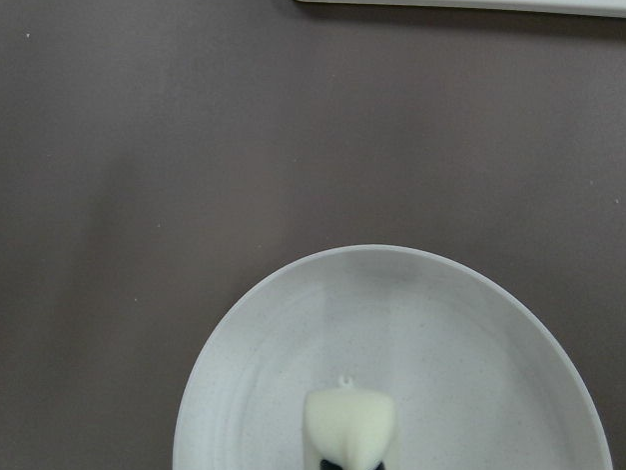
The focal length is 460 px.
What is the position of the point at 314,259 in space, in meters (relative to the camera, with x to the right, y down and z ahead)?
(0.001, 0.013, 0.245)

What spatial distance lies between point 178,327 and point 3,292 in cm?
16.0

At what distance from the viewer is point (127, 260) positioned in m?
0.318

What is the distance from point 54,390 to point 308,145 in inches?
9.21

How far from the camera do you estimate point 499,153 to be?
0.256 m

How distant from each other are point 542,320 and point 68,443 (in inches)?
11.43

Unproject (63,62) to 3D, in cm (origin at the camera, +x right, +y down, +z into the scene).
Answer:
(-21.7, -15.0, 40.0)

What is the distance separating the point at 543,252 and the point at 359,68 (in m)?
0.160

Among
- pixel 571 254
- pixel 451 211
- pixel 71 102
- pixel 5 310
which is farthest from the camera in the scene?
pixel 71 102

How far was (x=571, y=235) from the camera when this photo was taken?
233 mm

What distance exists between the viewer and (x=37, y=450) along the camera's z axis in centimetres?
29.9

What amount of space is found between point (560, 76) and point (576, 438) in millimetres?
187

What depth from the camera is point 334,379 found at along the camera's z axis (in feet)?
0.807

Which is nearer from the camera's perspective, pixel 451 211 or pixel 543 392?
pixel 543 392

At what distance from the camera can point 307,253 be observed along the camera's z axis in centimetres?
27.7

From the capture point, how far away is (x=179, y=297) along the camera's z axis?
0.297 m

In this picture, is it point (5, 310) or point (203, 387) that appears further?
point (5, 310)

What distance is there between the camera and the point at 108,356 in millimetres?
301

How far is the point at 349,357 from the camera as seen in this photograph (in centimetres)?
24.6

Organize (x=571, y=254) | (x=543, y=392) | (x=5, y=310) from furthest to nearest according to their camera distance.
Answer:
(x=5, y=310)
(x=571, y=254)
(x=543, y=392)

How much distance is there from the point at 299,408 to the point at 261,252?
3.71 inches

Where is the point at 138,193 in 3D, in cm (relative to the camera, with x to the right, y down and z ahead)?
(-12.6, -3.0, 33.2)

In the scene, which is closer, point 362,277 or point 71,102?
point 362,277
